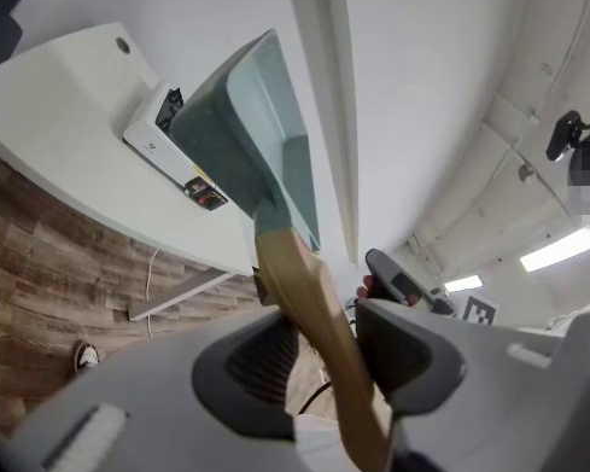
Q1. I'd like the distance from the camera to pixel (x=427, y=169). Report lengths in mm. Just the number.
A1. 1497

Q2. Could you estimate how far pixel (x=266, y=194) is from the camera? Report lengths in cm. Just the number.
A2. 8.6

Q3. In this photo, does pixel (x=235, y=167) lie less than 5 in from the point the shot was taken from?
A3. yes

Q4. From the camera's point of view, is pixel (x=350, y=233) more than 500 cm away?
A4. no

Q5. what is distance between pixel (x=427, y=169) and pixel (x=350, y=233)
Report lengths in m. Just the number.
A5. 1.345

